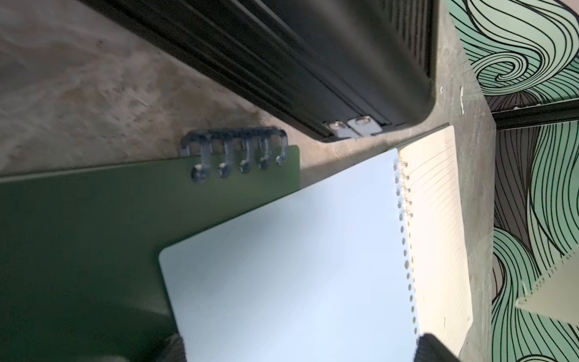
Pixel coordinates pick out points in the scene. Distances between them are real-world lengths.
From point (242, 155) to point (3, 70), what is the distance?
6.7cm

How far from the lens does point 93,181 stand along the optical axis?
79 mm

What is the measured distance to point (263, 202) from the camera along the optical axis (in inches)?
4.73

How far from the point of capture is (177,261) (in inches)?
3.66

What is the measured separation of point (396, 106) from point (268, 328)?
100mm

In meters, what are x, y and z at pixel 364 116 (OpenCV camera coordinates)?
(0.030, -0.024, 0.113)

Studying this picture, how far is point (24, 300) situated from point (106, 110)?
0.166 ft

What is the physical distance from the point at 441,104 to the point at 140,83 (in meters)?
0.317

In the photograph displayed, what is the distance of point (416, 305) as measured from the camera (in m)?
0.237

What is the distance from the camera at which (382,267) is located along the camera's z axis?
7.67 inches

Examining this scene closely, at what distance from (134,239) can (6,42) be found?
5.6cm

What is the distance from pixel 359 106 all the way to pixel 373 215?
0.326ft

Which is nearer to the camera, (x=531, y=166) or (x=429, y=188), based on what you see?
(x=429, y=188)

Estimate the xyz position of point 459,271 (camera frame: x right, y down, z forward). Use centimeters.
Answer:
(21.2, 10.6, 34.2)

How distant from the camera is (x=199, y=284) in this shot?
99 millimetres

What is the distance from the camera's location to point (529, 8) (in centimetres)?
38.7

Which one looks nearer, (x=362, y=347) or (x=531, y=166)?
(x=362, y=347)

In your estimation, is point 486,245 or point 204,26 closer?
point 204,26

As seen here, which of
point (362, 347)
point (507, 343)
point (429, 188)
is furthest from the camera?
point (507, 343)

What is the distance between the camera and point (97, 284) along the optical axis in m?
0.079

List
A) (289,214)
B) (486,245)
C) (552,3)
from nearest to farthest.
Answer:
(289,214) → (552,3) → (486,245)

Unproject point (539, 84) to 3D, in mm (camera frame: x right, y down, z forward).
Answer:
(475, -171, 517)

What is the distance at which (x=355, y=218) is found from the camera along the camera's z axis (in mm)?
172
